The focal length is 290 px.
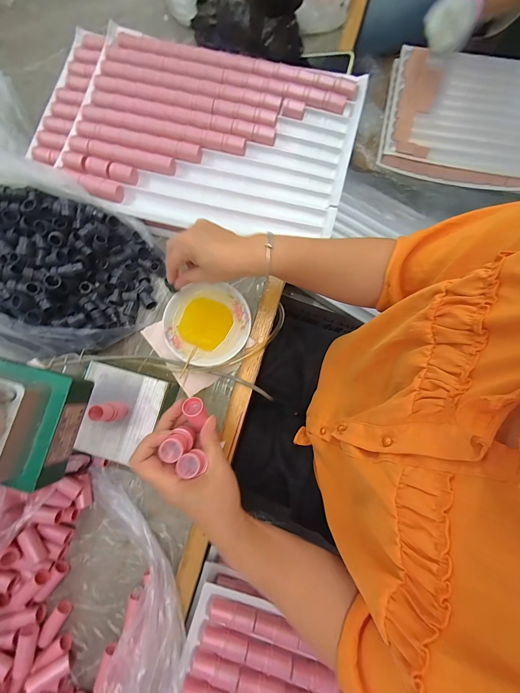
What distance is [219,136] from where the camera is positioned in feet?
1.476

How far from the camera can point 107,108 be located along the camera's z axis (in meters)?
0.461

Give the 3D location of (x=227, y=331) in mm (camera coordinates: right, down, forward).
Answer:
(-50, -24, 450)

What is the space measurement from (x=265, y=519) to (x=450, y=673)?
1.710ft

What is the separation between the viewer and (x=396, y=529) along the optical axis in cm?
22.6

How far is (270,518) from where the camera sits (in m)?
0.633

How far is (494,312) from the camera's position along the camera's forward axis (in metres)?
0.204

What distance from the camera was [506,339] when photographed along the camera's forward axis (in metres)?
0.196

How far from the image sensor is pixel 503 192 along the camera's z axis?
0.714 meters

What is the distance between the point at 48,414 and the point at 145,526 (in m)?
0.265

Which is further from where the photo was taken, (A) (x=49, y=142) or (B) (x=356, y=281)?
(A) (x=49, y=142)

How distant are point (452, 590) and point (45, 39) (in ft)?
3.452

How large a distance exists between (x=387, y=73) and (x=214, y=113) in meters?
0.643

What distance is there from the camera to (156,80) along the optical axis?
469 mm

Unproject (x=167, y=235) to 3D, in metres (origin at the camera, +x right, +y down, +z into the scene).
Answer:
(-0.159, -0.191, 0.495)

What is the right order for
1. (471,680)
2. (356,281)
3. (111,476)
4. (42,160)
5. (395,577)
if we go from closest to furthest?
(471,680), (395,577), (356,281), (111,476), (42,160)

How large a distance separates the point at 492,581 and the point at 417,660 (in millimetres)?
69

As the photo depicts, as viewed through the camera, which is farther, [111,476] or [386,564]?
[111,476]

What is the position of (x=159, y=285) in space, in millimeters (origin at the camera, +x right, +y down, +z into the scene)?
(-170, -104, 488)

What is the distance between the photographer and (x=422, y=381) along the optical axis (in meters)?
0.247

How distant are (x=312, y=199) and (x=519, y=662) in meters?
0.489

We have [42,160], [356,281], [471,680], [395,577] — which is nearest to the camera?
[471,680]

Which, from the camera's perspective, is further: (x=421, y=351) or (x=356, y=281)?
(x=356, y=281)
